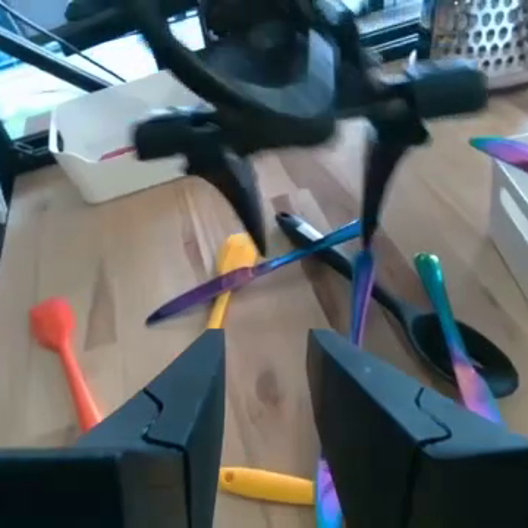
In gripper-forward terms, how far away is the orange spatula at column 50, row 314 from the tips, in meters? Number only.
0.316

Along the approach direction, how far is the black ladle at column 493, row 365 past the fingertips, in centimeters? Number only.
18.3

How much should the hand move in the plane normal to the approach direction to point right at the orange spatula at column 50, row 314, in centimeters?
left: 18.3, then down: 15.2

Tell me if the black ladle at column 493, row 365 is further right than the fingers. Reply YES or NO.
YES

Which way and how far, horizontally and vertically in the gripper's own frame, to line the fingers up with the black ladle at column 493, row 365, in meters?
right: 0.172, then down: 0.124

